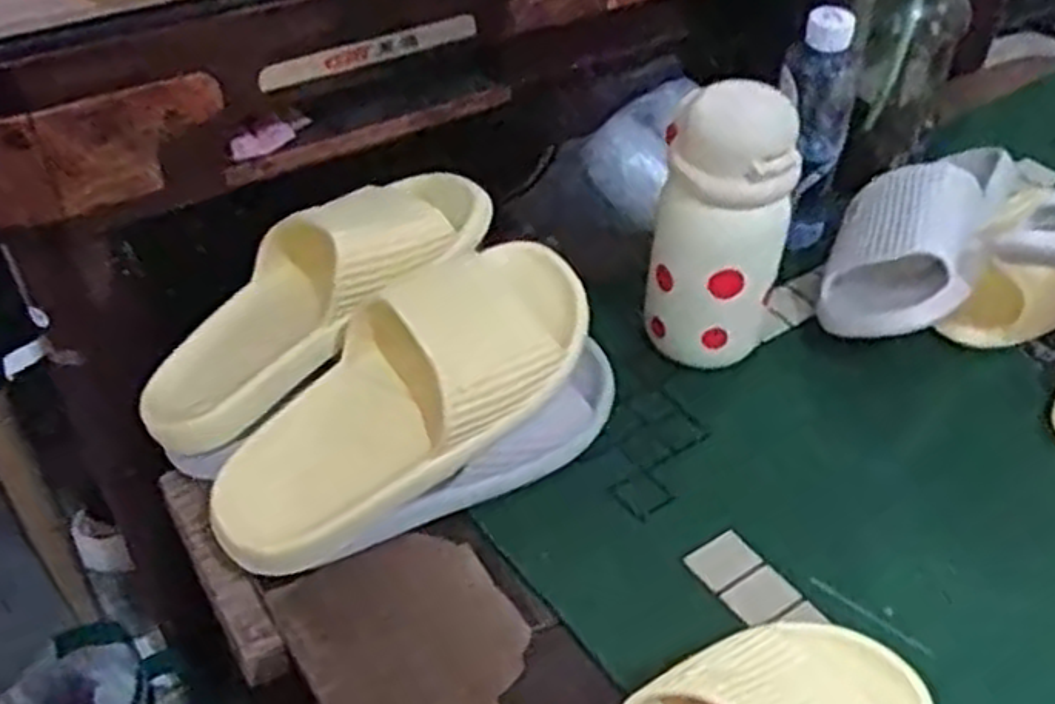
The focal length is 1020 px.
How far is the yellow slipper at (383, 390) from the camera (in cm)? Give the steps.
Edge pixels: (219, 541), (569, 265)
True size across the line of sight ≈ 24.8 cm
Apparent size = √((569 - 219)² + (541 - 265)²) = 446 px
Distance = focal length · true size / apparent size = 1020 · 24.8 / 446 = 56.7 cm
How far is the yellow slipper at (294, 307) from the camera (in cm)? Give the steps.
Edge pixels: (152, 439), (454, 173)
True size across the line of sight ≈ 24.3 cm
Apparent size = √((454 - 152)² + (439 - 173)²) = 402 px
Distance = focal length · true size / apparent size = 1020 · 24.3 / 402 = 61.7 cm
